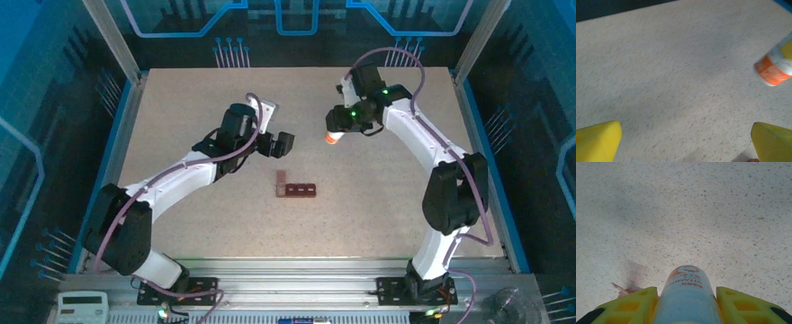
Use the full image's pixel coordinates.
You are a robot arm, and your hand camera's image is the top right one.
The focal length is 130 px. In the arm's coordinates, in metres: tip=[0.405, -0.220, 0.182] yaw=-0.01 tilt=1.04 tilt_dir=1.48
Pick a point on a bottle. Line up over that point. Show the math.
Bottle: pixel (774, 67)
Going straight down, the gripper lands at: (673, 149)
Error right in the picture ≈ 0.118 m
Error up in the picture ≈ 0.084 m
Picture right, in the arm's axes = (cos(yaw), sin(yaw)) = (cos(-0.01), sin(-0.01)) = (1.000, -0.010)
Picture up, in the arm's axes = (-sin(yaw), cos(yaw)) = (0.010, 1.000)
Move = error right × picture right + error up × picture up = 0.118 × (1.000, -0.010) + 0.084 × (0.010, 1.000) = (0.119, 0.083) m
Target = tip + move = (0.405, -0.220) + (0.119, 0.083) = (0.524, -0.137) m
Distance to move = √(0.119² + 0.083²) = 0.145 m
Lined up already (within 0.02 m)? 0.145 ≥ 0.02, so no
